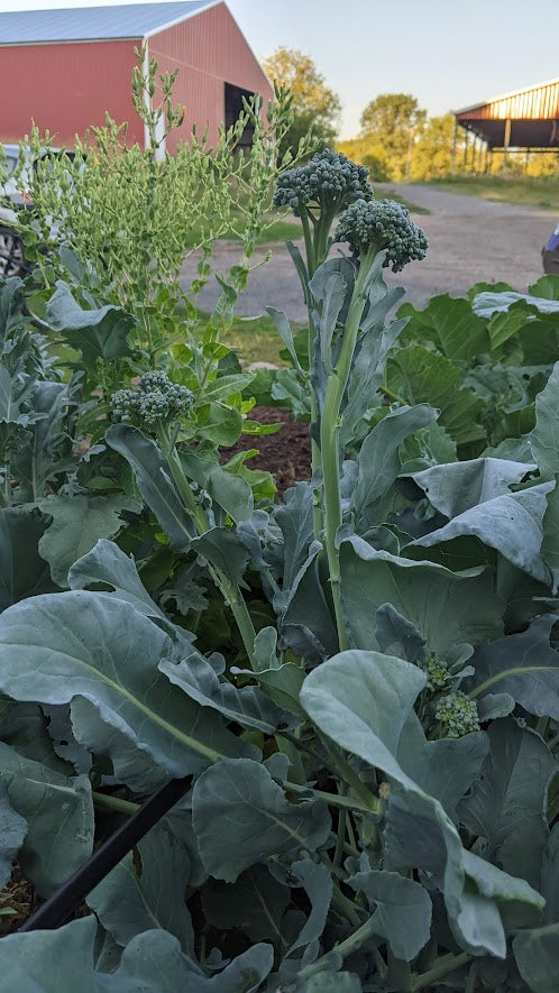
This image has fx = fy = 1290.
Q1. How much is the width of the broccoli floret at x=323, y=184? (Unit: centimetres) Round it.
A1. 8

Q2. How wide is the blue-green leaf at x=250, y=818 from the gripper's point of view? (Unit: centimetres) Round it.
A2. 9

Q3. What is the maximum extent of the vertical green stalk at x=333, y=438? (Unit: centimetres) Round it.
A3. 34

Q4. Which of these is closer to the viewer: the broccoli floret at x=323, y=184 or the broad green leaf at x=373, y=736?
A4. broad green leaf

